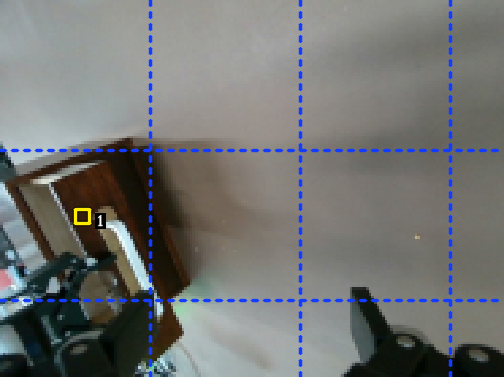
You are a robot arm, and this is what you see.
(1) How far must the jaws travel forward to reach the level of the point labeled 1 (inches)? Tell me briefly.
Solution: 12.7 inches.
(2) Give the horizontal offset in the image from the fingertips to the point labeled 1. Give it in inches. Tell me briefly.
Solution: Just about 10.7 inches to the left.
